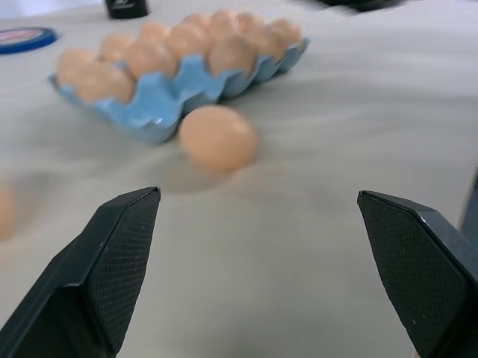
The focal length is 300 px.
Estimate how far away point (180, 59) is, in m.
0.254
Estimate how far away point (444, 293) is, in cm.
6.2
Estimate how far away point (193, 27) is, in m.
0.261
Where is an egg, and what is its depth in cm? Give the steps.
Position in the image: (218, 138)
Edges: (181, 126), (255, 150)
Size in pixels = √((255 − 181)² + (150 − 126)²) = 78 px
Physical size ≈ 5.0 cm
Depth = focal length × physical size / size in pixels = 300 × 5.0 / 78 = 19.2 cm
